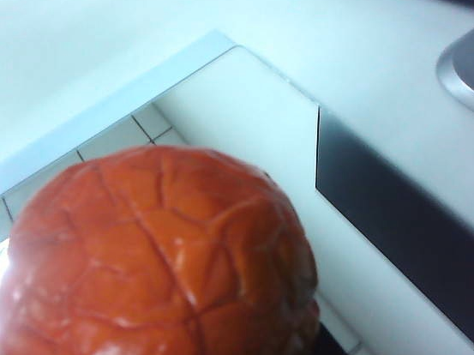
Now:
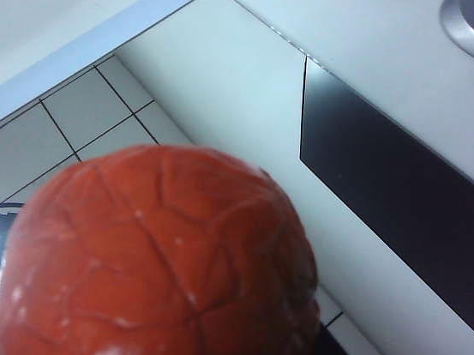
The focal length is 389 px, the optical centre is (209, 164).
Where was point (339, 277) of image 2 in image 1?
[351, 299]
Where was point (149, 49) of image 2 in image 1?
[182, 99]
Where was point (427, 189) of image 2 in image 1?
[426, 223]
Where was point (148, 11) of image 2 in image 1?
[180, 66]
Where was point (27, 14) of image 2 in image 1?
[74, 67]
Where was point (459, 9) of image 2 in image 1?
[452, 66]
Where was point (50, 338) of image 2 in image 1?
on the gripper
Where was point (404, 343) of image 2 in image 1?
out of view
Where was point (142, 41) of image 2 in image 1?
[176, 92]
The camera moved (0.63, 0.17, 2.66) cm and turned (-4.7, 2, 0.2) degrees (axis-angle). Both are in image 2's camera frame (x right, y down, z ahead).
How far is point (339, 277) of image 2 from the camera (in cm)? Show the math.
Same point in image 1: (351, 299)
Lens distortion: small
Corrected for the turn = (351, 299) rotated by (4.7, -2, -0.2) degrees = (333, 262)
Disparity in y = 262 - 277 = -15 px
Pixels from centre = 262 - 164 = 98 px
Depth = (focal length · move down - pixels from centre · move ahead) / disparity = (389 · 0.17 - 98 · 2.66) / (-15) = (66.13 - 260.68) / (-15) = -194.55 / (-15) = 13.0 cm
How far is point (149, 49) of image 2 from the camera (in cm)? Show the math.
Same point in image 1: (182, 99)
Lens distortion: small
Corrected for the turn = (182, 99) rotated by (4.7, -2, -0.2) degrees = (167, 66)
Disparity in x = 167 - 149 = 18 px
Pixels from centre = 167 - 209 = -42 px
Depth = (focal length · move right - pixels from centre · move ahead) / disparity = (389 · 0.63 - (-42) · 2.66) / 18 = (245.07 - (-111.72)) / 18 = 356.79 / 18 = 19.8 cm
